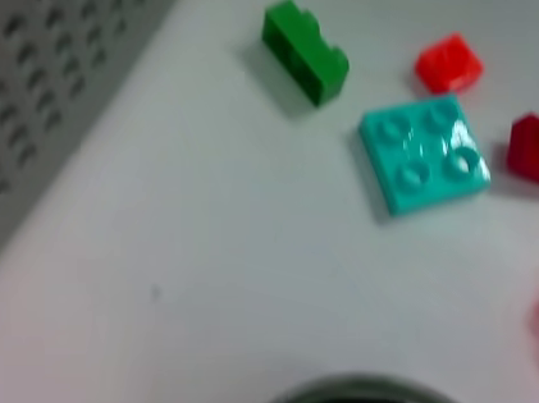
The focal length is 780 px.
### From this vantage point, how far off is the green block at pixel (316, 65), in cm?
Roughly 23.8 cm from the viewpoint.

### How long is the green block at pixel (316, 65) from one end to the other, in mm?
Approximately 34 mm.

